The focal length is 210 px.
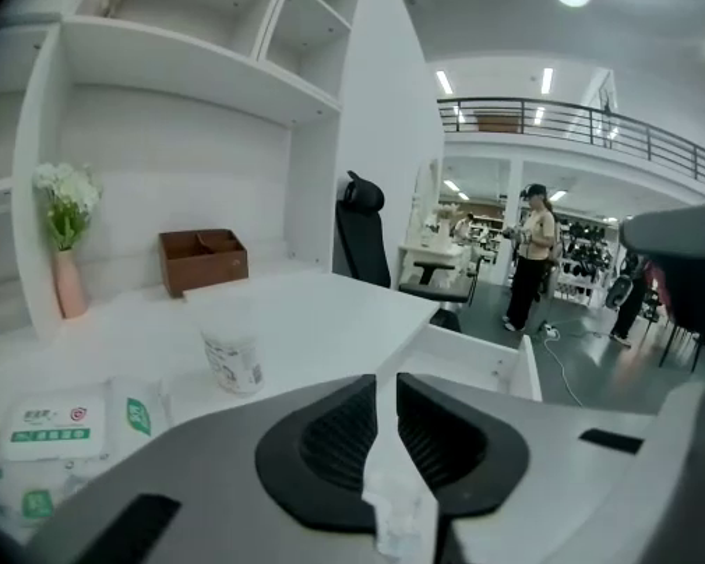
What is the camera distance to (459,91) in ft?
9.836

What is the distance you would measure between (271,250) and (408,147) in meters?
1.289

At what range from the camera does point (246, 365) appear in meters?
0.189

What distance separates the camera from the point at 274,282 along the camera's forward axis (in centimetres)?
53.7

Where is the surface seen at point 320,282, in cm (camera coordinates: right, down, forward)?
(-8.8, 0.2, 57.8)

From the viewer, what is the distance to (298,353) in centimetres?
27.9

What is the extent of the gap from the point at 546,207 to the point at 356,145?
1.927m

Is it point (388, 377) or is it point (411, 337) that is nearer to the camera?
point (411, 337)

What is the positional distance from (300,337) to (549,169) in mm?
5061

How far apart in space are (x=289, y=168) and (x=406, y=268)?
1.224m

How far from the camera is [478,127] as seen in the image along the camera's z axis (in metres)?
3.146

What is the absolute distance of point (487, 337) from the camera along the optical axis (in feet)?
5.617

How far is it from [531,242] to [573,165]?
9.642ft

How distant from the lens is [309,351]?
0.942 ft

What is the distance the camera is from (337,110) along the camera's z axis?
1.706ft

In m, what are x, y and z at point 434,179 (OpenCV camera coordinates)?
(0.829, -1.079, 1.936)

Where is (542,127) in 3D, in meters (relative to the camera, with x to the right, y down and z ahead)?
(3.395, -2.937, 2.378)

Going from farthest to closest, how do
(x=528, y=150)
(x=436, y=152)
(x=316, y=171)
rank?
(x=528, y=150) → (x=436, y=152) → (x=316, y=171)

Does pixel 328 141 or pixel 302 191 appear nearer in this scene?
pixel 328 141

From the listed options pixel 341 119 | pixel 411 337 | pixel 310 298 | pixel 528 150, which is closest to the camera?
pixel 411 337

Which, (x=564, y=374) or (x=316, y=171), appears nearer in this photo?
(x=316, y=171)

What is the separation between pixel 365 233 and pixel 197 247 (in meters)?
0.683

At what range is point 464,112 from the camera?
10.334 feet
